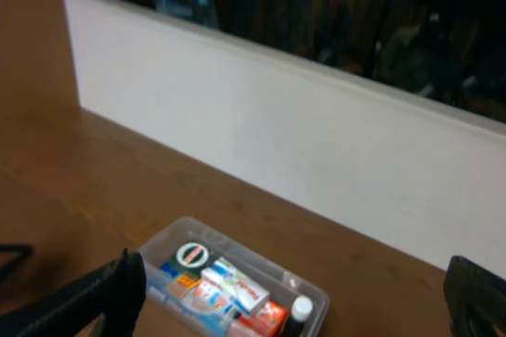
[INFO] fingertip-to-white cap at (302, 307) lateral offset (cm; use signs: + is right): 1.0
[INFO] vertical aim offset for the white cap at (302, 307), gripper frame (cm; positive means down): 32.1
[INFO] camera-to-white cap at (302, 307) distance (cm): 46.8
